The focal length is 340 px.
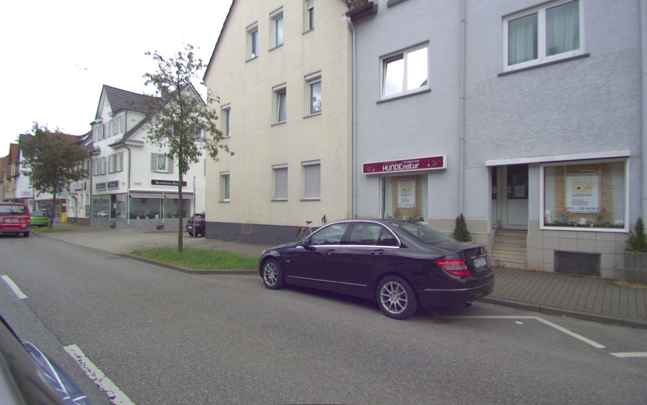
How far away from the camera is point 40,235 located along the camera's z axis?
1955 cm

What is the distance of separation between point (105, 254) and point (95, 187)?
71.3ft

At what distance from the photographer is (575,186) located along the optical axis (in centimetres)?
734

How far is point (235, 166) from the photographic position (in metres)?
14.8

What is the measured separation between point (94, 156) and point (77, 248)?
20066 mm

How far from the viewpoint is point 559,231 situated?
286 inches

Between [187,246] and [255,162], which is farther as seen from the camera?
[255,162]

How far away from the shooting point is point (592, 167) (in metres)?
7.15

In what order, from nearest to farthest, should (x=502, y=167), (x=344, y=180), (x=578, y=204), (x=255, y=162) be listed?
(x=578, y=204) < (x=502, y=167) < (x=344, y=180) < (x=255, y=162)

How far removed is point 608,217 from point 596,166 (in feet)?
3.46

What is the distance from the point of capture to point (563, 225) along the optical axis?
23.8 feet

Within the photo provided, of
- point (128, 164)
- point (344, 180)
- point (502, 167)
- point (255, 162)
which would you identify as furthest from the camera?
point (128, 164)

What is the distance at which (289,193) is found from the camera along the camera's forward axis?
12.5 metres

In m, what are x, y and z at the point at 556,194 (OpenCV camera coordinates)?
(5.37, -0.15, 7.59)

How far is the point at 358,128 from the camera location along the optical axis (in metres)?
10.8

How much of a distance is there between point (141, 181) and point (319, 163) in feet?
61.1

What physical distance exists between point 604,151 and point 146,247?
13.5 meters

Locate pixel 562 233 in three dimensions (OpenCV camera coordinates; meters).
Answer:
(5.23, 0.67, 7.21)

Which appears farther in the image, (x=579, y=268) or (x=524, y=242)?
(x=524, y=242)

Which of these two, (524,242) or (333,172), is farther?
(333,172)

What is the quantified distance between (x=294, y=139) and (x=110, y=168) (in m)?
21.1

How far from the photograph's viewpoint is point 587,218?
279 inches

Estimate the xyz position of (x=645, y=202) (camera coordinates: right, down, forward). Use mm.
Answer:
(6246, 21, 6430)
